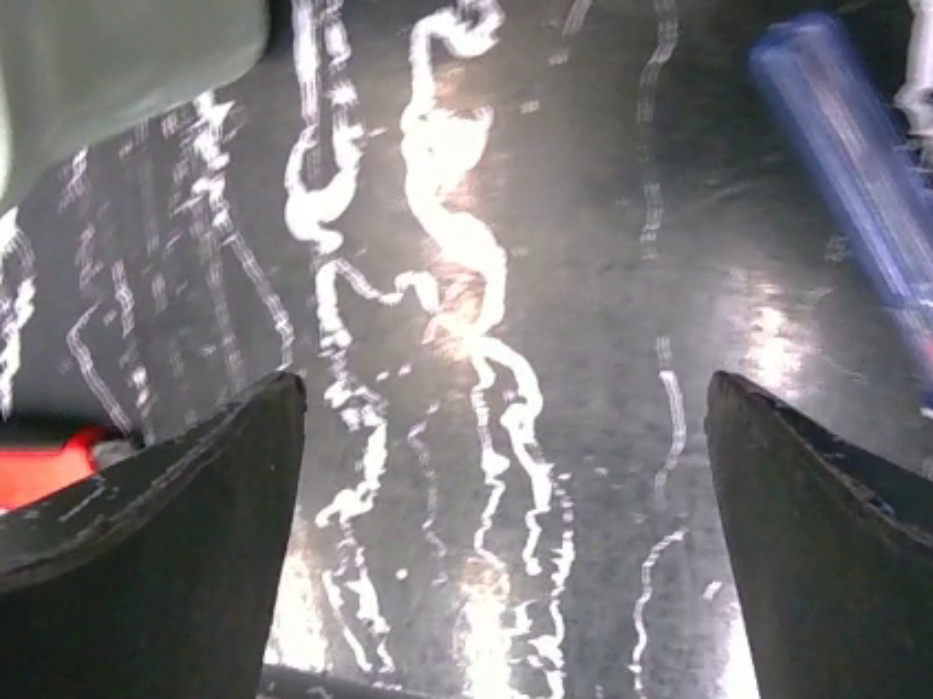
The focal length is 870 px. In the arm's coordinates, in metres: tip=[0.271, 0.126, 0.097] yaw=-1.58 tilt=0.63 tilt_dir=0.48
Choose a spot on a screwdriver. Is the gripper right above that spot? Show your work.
Screwdriver: pixel (806, 67)
Going straight down, the gripper lands at: (620, 258)
Offset right in the picture ≈ 0.043 m
Offset up in the picture ≈ 0.050 m
Picture right, in the arm's axes = (cos(yaw), sin(yaw)) = (cos(-1.58), sin(-1.58)) = (-0.009, -1.000)
Picture up, in the arm's axes = (-sin(yaw), cos(yaw)) = (1.000, -0.009)
Move = offset right × picture right + offset up × picture up = 0.043 × (-0.009, -1.000) + 0.050 × (1.000, -0.009) = (0.050, -0.043) m
Target = tip + move = (0.271, 0.126) + (0.050, -0.043) = (0.321, 0.083) m
Length of the move = √(0.050² + (-0.043)²) = 0.066 m
Lined up (within 0.02 m)? 0.066 ≥ 0.02, so no
